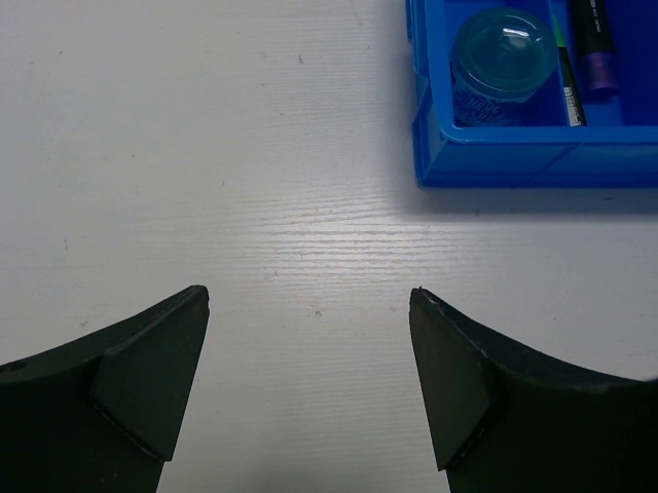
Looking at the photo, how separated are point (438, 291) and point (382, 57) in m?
0.199

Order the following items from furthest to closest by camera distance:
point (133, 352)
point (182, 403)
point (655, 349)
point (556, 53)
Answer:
point (655, 349) > point (556, 53) > point (182, 403) > point (133, 352)

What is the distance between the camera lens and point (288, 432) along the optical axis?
27.4cm

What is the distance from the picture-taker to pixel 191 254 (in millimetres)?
301

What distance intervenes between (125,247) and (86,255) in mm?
30

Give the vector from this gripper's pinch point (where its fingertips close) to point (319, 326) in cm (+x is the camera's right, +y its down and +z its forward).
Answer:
(0.4, 3.7, 13.9)

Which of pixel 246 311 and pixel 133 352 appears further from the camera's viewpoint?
pixel 246 311

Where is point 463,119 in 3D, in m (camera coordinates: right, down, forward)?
(0.099, -0.091, 0.280)

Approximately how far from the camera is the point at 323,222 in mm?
305

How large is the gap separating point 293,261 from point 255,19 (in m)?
0.216

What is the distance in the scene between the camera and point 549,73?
245mm

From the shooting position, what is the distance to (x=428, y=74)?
25.0cm

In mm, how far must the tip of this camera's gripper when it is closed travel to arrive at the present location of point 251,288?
153

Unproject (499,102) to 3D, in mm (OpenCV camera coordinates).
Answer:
(113, -95, 255)

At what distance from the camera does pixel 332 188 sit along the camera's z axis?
31.1cm

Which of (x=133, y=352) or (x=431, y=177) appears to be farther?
(x=431, y=177)

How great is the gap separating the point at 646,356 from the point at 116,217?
1.311 feet

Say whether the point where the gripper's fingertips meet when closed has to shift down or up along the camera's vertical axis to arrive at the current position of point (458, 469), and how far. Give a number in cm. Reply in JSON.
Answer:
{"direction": "down", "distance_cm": 3.6}

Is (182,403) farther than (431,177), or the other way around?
(431,177)

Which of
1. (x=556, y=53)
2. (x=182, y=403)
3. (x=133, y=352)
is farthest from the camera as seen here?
(x=556, y=53)

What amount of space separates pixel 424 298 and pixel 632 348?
0.248 m

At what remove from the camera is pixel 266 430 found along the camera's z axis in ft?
0.899

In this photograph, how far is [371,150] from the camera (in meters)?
0.318

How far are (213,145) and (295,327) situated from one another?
0.157m

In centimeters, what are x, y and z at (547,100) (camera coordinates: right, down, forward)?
(15.5, -10.3, 27.4)

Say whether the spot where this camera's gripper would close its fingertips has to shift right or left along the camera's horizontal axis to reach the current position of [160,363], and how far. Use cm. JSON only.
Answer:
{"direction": "left", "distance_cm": 3.8}

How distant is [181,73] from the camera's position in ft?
1.097
